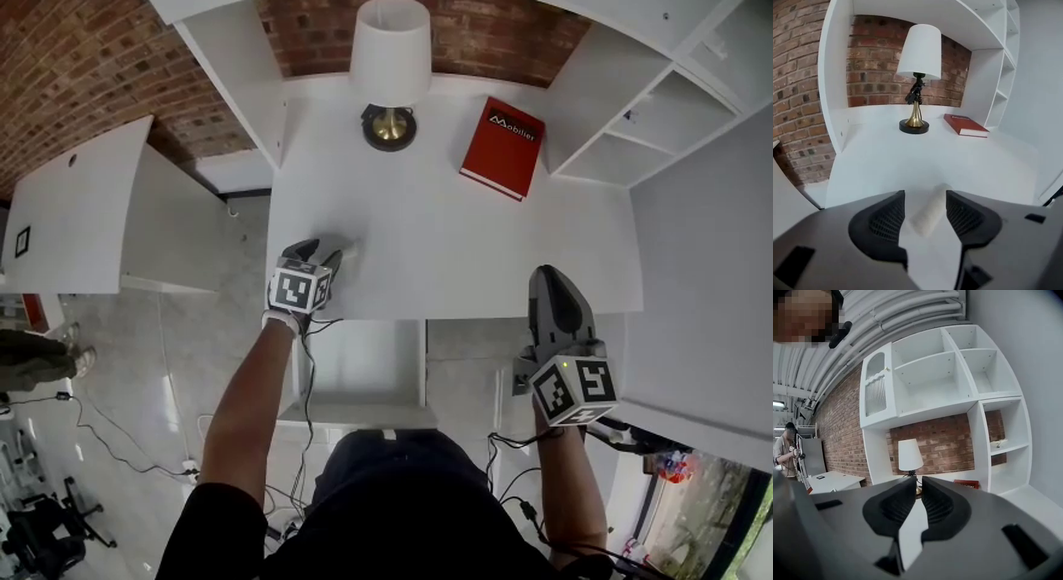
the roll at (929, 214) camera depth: 0.135 meters
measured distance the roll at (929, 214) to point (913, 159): 0.139 meters
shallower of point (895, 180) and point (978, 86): Point (895, 180)
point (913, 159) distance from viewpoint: 0.248 meters
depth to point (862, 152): 0.254 meters
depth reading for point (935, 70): 0.249 meters
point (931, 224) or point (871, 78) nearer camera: Point (931, 224)
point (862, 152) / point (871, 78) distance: 0.389 meters
